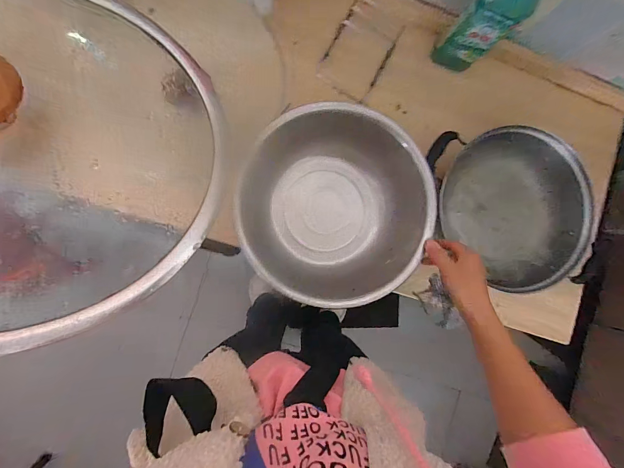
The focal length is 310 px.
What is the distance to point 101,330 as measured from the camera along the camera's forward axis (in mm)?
1122

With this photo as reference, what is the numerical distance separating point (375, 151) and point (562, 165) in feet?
1.036

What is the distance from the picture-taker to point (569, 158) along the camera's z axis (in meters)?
0.484

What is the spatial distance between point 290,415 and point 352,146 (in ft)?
1.236

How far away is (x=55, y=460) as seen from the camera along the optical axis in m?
1.033

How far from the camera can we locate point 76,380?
1083 millimetres

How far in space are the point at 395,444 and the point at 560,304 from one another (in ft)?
1.781

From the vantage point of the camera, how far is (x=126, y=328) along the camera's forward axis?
3.751 ft

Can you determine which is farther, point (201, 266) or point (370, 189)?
point (201, 266)

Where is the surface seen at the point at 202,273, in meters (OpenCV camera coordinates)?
(-0.417, 0.153, 1.186)

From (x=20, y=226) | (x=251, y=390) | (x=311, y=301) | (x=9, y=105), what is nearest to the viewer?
(x=9, y=105)

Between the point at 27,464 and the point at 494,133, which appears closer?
the point at 494,133

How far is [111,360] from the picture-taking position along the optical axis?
1.125 metres

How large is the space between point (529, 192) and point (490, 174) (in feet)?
0.227

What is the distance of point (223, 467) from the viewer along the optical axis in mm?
177

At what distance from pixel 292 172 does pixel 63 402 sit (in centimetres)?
119.7

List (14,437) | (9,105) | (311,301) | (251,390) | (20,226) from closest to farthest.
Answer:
(9,105)
(251,390)
(311,301)
(20,226)
(14,437)

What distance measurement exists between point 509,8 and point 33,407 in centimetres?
162.0

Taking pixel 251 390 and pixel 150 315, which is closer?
pixel 251 390

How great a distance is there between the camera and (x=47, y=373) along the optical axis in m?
1.055

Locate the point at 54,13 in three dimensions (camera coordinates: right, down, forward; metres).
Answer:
(-0.343, -0.294, 0.413)

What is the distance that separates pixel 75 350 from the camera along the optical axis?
3.552 feet

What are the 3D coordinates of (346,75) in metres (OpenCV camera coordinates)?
(0.058, -0.265, 0.519)
